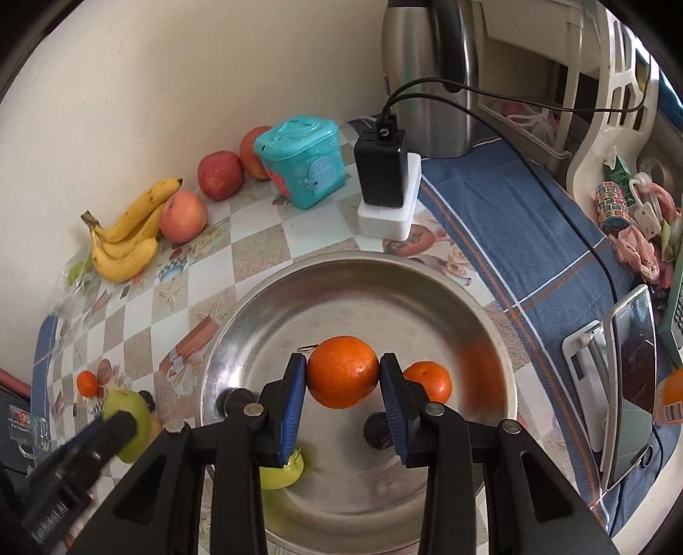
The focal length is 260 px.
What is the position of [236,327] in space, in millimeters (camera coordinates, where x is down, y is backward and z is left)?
(28, -203, 86)

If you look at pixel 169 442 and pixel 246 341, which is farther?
pixel 246 341

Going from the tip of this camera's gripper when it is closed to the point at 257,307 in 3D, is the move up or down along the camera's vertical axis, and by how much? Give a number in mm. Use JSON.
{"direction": "up", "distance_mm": 25}

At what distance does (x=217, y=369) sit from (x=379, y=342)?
0.438ft

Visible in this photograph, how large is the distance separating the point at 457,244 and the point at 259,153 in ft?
0.724

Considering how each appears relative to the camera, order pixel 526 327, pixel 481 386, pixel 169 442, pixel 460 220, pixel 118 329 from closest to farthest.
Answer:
pixel 169 442 → pixel 481 386 → pixel 526 327 → pixel 460 220 → pixel 118 329

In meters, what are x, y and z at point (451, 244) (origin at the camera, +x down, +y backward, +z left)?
(-0.046, -0.229, -0.105)

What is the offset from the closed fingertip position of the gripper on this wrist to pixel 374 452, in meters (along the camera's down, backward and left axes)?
(0.077, -0.033, -0.023)

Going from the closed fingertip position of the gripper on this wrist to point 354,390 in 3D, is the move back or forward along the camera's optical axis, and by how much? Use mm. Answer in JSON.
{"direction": "back", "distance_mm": 24}

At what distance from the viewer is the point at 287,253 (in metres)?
0.262

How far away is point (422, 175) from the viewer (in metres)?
0.283

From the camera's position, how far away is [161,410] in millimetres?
207

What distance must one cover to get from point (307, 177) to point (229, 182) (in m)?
0.141

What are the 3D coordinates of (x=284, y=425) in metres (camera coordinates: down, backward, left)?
(0.041, -0.073, 0.017)

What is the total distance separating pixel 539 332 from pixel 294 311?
0.213 metres

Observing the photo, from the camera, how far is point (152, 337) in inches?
9.84

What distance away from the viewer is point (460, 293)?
6.71 inches

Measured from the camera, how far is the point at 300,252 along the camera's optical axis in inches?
10.23

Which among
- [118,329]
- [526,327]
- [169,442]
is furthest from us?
[118,329]

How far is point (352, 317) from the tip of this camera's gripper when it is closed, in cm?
8.7

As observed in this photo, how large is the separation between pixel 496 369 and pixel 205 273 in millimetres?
299

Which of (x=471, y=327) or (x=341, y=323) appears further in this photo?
(x=341, y=323)

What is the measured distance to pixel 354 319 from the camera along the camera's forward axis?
0.213 m

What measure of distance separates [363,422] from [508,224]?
23.5cm

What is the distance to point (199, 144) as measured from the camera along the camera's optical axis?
333 mm

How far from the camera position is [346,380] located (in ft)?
0.343
